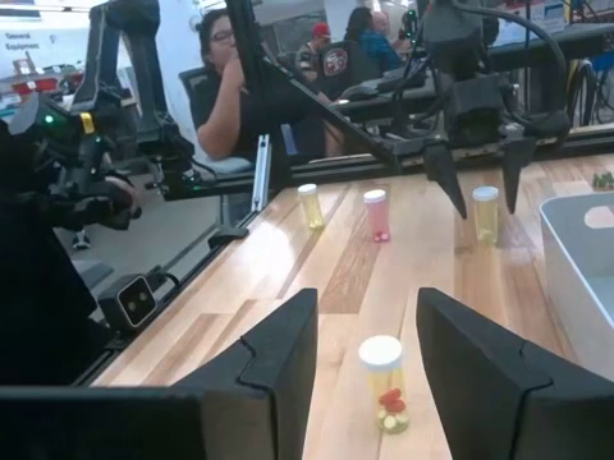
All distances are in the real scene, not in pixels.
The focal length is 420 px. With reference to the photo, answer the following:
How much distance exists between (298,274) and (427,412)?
0.804 ft

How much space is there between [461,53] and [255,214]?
0.42 meters

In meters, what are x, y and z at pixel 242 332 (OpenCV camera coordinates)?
(-0.063, 0.101, 0.410)

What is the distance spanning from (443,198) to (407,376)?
1.152 feet

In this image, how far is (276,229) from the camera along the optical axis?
24.84 inches

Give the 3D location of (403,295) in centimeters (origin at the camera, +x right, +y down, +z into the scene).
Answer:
(9.5, 6.5, 40.2)

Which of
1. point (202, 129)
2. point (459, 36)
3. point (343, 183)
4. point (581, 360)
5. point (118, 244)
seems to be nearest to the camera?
point (581, 360)

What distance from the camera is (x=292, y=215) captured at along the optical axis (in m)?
0.67

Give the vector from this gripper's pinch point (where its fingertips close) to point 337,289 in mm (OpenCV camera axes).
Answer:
(16, 45, 335)

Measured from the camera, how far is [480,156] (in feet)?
2.20

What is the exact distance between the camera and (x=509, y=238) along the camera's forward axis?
1.490 feet

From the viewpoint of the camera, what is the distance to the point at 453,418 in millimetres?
81

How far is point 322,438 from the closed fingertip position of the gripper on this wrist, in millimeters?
207

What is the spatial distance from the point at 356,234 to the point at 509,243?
0.19 m

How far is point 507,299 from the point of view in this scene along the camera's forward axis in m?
0.36

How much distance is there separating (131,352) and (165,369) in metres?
0.06

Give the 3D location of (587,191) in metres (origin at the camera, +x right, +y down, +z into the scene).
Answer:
(0.367, -0.051, 0.519)

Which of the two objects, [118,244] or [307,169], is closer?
[307,169]

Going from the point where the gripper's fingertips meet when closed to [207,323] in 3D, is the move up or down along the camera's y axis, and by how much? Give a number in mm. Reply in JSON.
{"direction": "down", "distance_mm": 80}

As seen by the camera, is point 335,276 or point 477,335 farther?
point 335,276

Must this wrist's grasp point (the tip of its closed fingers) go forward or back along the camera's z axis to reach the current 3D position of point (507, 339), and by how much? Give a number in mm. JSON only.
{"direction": "back", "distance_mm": 36}

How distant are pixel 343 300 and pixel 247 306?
10.7 centimetres

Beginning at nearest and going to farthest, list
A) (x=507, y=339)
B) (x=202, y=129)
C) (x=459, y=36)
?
1. (x=507, y=339)
2. (x=459, y=36)
3. (x=202, y=129)

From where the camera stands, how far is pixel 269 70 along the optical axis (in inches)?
28.82

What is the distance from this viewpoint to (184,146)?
88.5 centimetres

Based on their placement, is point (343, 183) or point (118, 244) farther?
point (118, 244)

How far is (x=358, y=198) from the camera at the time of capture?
67.3cm
